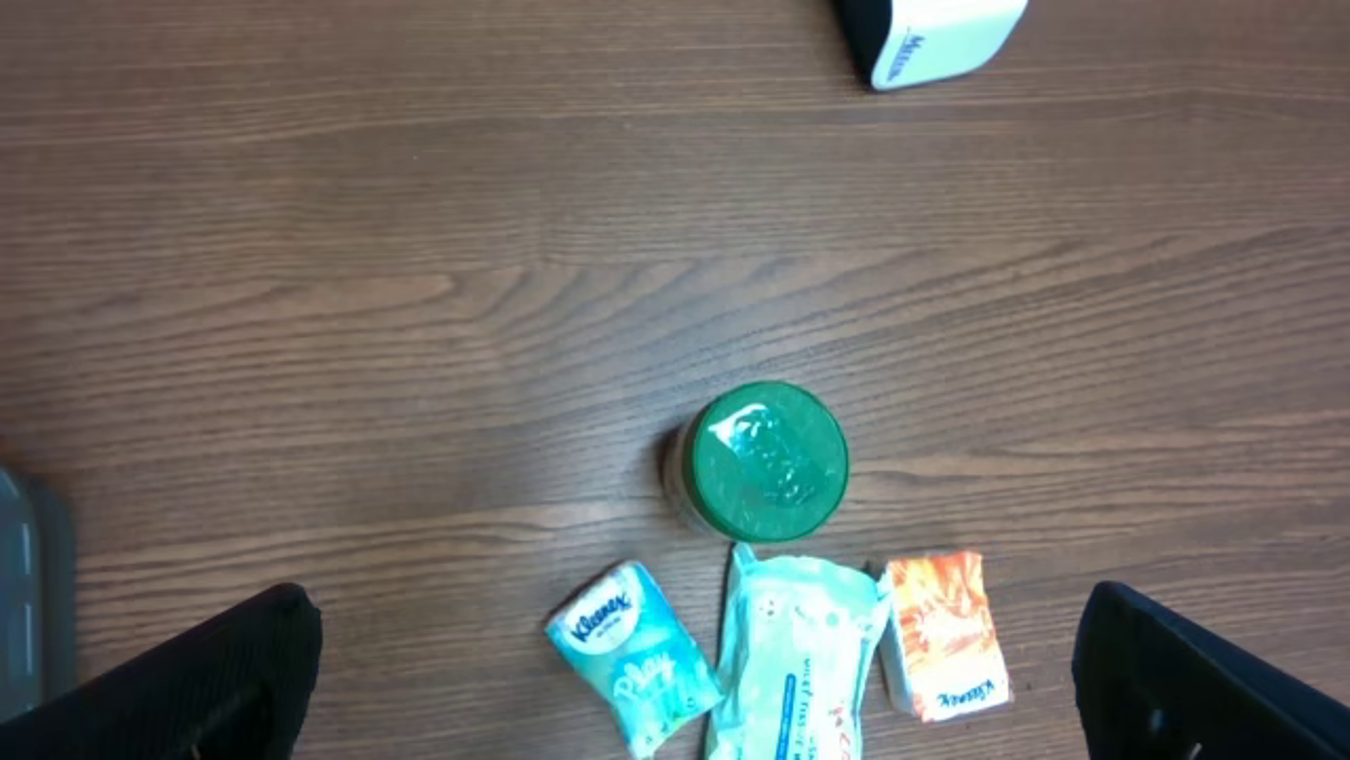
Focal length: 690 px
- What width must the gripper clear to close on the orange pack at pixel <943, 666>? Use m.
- 0.055 meters
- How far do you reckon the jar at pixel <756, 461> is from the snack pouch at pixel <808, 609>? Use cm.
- 9.8 centimeters
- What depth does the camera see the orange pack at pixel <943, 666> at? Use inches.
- 12.8 inches
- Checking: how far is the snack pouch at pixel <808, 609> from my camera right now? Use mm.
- 323 millimeters
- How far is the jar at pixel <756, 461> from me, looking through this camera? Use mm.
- 270 millimeters
